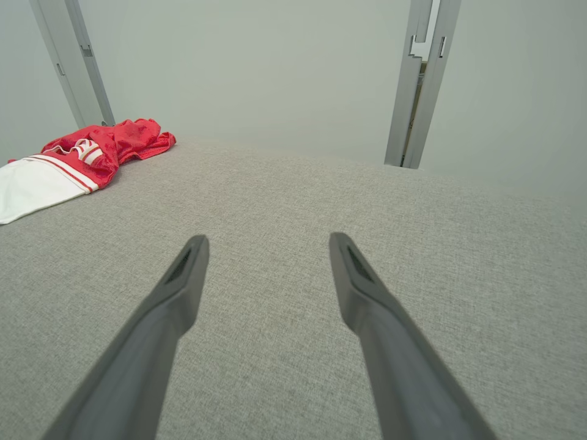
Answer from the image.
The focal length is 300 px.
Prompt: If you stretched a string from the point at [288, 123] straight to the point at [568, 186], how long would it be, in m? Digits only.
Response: 0.591

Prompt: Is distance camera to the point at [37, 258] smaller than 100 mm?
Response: No

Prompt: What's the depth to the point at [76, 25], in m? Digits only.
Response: 0.888

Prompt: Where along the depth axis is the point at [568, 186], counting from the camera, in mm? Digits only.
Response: 619

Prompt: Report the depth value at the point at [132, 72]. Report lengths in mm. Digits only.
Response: 909

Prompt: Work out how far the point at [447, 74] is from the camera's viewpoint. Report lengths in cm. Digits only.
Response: 60.6

